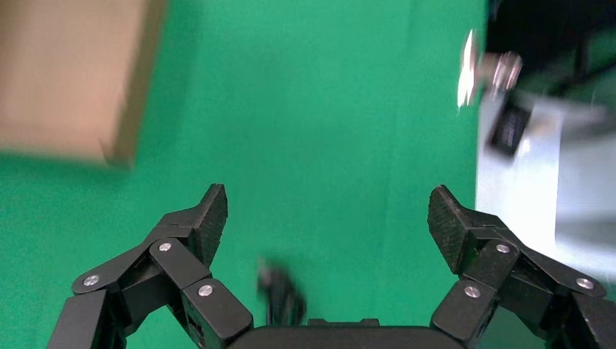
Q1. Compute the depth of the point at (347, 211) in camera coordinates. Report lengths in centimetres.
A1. I'd estimate 35.3 centimetres.

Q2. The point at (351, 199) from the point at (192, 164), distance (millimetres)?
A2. Approximately 178 millimetres.

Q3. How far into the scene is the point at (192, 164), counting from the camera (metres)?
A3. The camera is 0.343 metres from the point at (192, 164).

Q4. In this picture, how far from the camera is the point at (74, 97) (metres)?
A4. The camera is 0.338 metres from the point at (74, 97).

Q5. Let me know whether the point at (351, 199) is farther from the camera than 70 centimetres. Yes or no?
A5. No.

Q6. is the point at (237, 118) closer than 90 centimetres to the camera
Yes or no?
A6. Yes.

